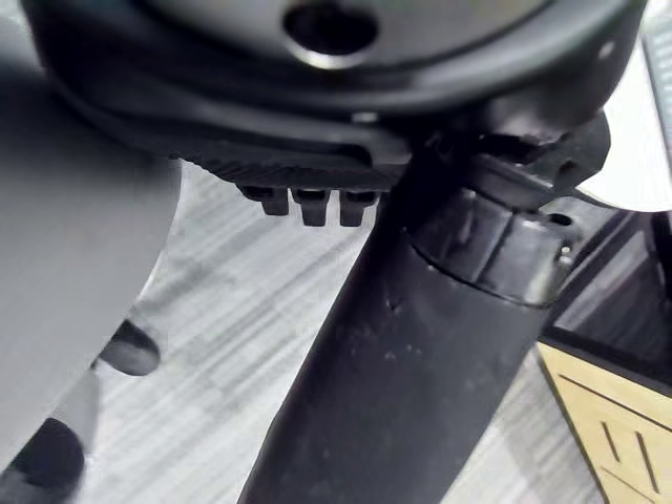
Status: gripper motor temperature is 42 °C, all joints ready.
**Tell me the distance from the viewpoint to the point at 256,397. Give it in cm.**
68.3cm

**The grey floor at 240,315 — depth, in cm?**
63.9cm

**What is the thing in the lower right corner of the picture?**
It is a flat, light yellow-tan surface with dark lines on it.

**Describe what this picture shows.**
A close-up of black mechanical parts, including a thick dark tube, above a grey streaked surface, with a smooth grey curved object on the left and a yellow-tan piece at the lower right.

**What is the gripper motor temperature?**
42 °C

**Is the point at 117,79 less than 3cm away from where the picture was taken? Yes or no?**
no

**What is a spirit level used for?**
A spirit level is used to check whether a surface is perfectly horizontal or vertical.

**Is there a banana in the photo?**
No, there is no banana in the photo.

